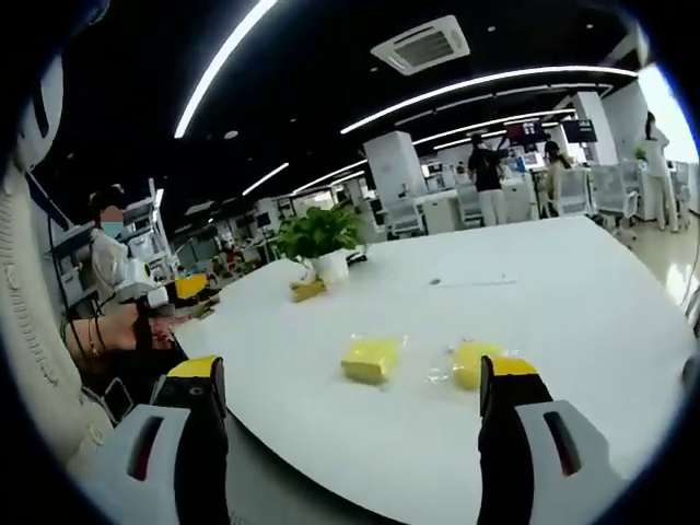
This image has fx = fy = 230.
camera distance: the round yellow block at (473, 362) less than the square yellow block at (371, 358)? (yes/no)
Yes
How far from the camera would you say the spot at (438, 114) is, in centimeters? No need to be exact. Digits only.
467
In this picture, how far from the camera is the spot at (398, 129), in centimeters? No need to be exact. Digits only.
540
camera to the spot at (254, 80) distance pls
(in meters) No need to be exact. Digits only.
1.94
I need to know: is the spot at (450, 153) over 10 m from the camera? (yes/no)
No
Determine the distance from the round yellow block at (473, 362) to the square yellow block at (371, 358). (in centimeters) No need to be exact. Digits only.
17
